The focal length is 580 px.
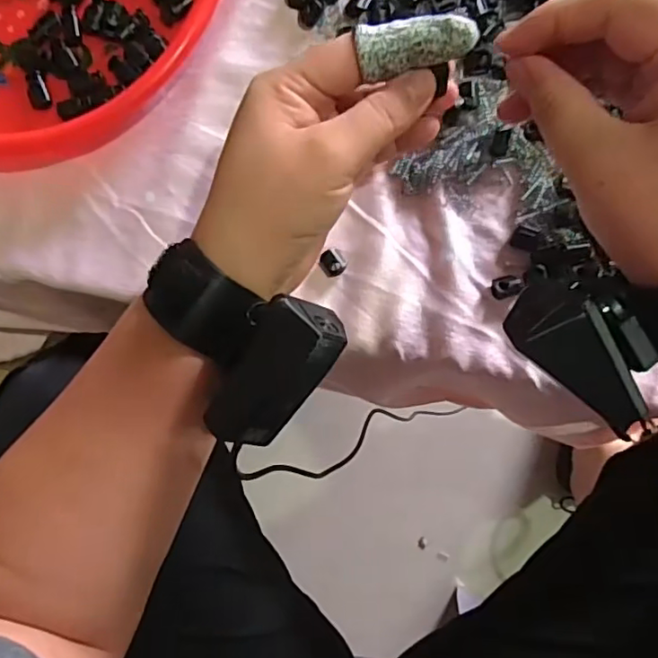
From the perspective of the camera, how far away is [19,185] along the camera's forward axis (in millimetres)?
354

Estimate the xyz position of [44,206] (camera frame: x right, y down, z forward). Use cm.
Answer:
(-17.2, -7.4, 35.3)

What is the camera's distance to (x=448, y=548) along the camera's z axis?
0.799 m

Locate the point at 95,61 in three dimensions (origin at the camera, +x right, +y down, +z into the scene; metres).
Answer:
(-0.138, -0.158, 0.350)

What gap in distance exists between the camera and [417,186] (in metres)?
0.339

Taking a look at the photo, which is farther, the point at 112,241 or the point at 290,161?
the point at 112,241

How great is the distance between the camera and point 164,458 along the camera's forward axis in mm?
265

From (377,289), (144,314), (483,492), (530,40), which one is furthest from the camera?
(483,492)

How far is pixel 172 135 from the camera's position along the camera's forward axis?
13.77 inches

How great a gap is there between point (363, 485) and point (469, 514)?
15.4 centimetres

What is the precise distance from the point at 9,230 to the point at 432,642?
0.426 m

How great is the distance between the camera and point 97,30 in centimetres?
35.1

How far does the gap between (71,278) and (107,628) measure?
0.197 meters

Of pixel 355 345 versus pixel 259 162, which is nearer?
pixel 259 162

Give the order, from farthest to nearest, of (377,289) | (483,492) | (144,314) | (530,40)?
(483,492) → (377,289) → (144,314) → (530,40)

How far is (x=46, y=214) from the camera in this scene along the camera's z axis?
1.159 feet

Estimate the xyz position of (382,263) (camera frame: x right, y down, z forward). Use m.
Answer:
(0.031, -0.037, 0.335)

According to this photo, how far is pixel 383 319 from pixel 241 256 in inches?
4.59

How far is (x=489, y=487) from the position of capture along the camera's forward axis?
0.791m

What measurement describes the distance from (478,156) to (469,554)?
0.630 m

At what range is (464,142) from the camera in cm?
33.4
